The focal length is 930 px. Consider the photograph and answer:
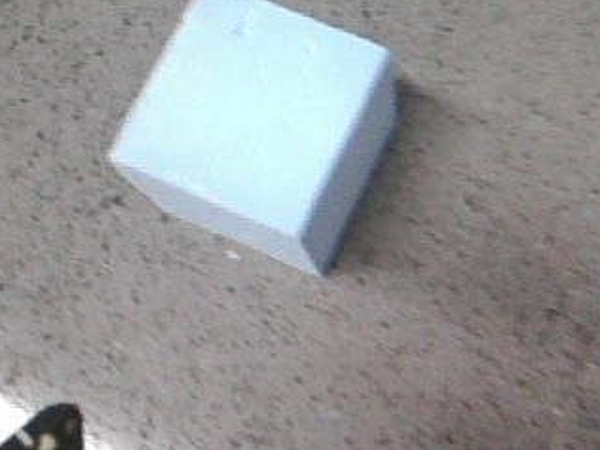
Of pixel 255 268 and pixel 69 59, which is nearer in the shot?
pixel 255 268

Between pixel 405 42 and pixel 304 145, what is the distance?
0.090 m

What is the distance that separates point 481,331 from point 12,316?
0.154 meters

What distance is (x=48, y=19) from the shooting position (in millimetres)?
345

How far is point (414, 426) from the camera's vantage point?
294 millimetres

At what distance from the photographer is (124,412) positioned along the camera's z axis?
306 millimetres

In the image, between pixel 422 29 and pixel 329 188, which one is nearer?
pixel 329 188

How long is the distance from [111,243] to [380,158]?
95 millimetres

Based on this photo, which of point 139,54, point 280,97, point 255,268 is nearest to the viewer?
point 280,97

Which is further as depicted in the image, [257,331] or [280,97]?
[257,331]

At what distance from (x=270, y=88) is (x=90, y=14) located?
0.112m

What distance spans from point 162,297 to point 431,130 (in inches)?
4.19

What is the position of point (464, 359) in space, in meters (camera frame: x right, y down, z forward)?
(0.053, 0.043, 0.297)

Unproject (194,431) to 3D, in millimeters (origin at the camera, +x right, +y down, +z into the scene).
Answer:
(-33, 65, 302)

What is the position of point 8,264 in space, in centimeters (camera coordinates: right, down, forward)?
(-9.6, 1.3, 32.3)

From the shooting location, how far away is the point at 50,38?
34.3cm

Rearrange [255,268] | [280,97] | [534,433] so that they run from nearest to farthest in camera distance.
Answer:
1. [280,97]
2. [534,433]
3. [255,268]

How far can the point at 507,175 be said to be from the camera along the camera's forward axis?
310 millimetres

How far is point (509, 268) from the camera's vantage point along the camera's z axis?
302 mm

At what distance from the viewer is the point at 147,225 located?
320 millimetres

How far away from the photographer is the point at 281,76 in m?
0.261

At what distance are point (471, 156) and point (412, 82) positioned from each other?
34 millimetres

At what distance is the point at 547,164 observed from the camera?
0.310 m
